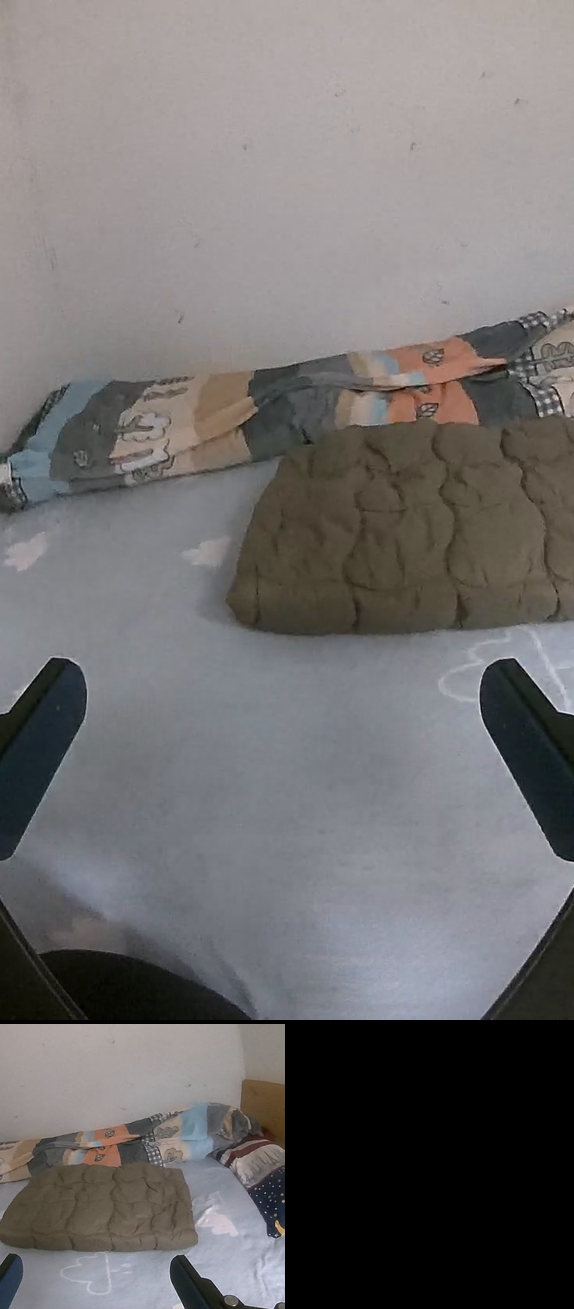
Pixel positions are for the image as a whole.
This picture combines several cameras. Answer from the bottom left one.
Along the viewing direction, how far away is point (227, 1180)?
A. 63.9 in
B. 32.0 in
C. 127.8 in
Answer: B.
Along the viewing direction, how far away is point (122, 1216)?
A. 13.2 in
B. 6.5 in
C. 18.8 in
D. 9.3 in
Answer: C.
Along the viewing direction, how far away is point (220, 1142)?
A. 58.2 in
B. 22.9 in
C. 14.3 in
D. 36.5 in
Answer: D.
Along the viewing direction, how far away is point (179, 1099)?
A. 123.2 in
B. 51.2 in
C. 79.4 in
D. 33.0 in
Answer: B.
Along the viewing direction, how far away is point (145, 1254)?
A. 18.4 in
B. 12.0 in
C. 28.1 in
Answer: A.
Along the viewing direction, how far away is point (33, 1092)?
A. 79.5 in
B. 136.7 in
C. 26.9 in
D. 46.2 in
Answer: D.
